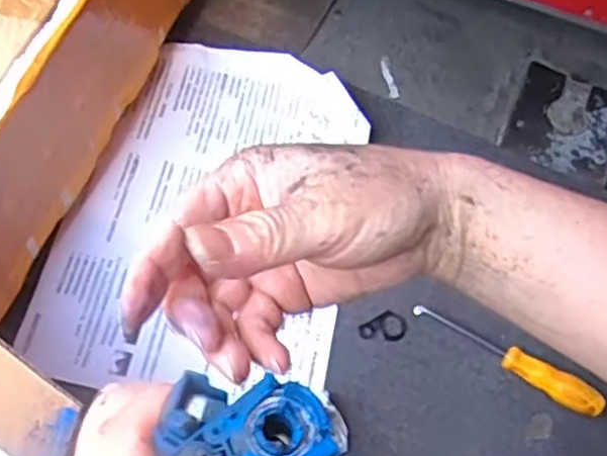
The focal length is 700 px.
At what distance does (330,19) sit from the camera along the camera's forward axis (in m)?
0.898

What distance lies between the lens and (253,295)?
0.305 m

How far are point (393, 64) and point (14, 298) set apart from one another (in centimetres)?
52.3

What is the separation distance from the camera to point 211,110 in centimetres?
80.4

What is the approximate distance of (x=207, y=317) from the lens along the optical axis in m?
0.268

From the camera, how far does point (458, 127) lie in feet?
2.790

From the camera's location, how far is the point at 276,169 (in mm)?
279

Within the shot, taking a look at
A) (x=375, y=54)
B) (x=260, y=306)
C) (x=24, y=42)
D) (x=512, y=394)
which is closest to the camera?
(x=260, y=306)

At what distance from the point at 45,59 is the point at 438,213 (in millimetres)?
434

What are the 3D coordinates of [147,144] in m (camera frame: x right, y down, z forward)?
(-0.173, -0.093, 0.774)

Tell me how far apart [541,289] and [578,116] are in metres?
0.654

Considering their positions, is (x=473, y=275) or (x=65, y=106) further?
(x=65, y=106)

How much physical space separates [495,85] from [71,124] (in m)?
0.519

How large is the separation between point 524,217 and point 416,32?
657mm

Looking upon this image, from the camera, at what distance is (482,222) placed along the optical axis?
0.965 ft

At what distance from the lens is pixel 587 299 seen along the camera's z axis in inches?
11.56

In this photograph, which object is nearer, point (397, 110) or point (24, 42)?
point (24, 42)

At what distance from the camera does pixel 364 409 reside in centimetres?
67.3

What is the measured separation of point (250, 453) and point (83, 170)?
1.808 feet

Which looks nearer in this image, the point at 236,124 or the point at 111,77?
the point at 111,77

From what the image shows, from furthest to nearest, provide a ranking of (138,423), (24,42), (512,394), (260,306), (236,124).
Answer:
(236,124) > (512,394) > (24,42) > (260,306) > (138,423)

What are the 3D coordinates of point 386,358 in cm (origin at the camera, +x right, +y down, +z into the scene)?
(8.3, 13.1, 70.0)

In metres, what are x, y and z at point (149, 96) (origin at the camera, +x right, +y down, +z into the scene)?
(-0.177, -0.151, 0.801)
